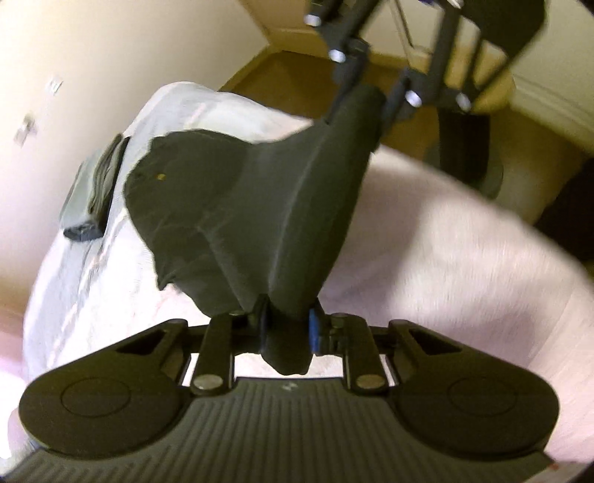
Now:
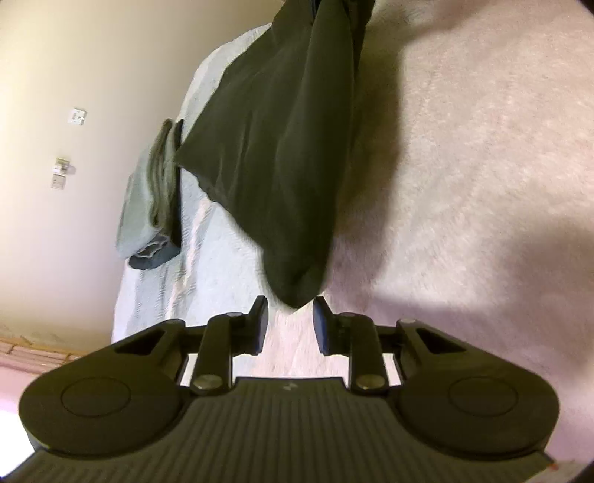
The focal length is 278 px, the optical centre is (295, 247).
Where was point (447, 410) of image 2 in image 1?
on the gripper
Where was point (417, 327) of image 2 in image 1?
on the gripper
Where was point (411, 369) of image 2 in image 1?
on the gripper
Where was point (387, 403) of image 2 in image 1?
on the gripper
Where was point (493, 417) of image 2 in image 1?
on the gripper
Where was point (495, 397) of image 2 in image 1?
on the gripper
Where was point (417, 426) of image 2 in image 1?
on the gripper
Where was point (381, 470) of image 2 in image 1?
on the gripper
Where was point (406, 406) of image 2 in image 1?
on the gripper
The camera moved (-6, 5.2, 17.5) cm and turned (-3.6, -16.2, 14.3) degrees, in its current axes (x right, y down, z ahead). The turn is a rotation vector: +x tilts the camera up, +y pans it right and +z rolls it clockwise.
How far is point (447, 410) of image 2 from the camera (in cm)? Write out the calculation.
In image 1: it moves with the camera, so can't triangulate
Depth ≈ 4.9 cm
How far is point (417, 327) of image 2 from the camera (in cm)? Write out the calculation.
In image 1: it moves with the camera, so can't triangulate
Depth ≈ 8.8 cm
